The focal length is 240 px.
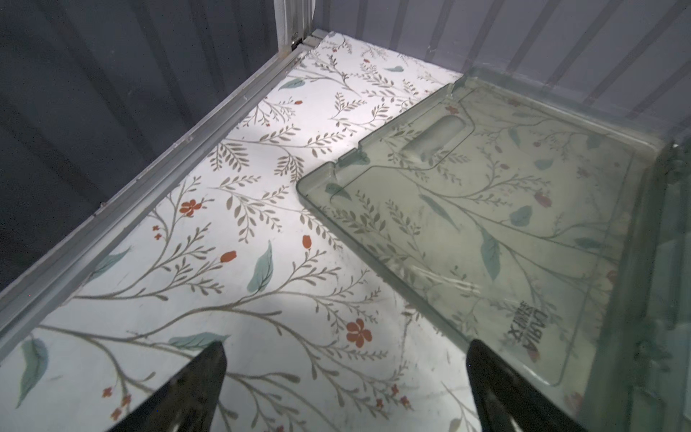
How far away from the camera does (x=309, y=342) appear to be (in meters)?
0.14

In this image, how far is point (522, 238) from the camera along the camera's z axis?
19.2 centimetres

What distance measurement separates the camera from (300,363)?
131 mm

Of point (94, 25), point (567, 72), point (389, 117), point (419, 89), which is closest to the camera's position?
point (94, 25)

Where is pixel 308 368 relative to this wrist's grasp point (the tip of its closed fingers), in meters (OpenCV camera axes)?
(-0.019, 0.025, 0.036)

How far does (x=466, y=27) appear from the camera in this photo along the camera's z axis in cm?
32.8

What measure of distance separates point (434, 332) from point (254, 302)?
0.11 meters

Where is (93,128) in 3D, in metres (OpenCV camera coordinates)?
(-0.196, -0.064, 0.188)

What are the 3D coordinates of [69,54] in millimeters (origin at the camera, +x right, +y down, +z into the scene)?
(-185, -102, 162)

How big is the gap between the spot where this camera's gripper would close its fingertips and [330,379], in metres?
0.05

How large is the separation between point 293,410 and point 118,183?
0.760ft

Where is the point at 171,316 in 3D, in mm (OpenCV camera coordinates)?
(-97, 52, 134)

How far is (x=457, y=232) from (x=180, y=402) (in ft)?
0.60

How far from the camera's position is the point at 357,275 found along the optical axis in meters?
0.16

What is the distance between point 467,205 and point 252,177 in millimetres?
178

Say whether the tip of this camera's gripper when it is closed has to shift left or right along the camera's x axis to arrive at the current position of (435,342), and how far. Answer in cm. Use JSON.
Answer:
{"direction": "right", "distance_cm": 5.4}

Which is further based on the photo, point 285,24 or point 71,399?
point 285,24

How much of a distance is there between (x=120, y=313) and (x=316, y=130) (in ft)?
0.61

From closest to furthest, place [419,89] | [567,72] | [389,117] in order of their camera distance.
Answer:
[389,117] → [419,89] → [567,72]

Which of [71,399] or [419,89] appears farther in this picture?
[419,89]

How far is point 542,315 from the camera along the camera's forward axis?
139 mm

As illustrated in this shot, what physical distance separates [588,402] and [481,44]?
0.38 metres

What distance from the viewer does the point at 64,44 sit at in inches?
6.24

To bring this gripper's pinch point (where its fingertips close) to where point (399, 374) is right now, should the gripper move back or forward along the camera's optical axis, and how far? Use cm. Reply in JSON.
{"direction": "forward", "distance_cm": 3.9}

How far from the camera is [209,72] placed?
271 mm

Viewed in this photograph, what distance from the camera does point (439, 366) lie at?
138mm

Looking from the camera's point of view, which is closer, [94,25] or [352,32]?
[94,25]
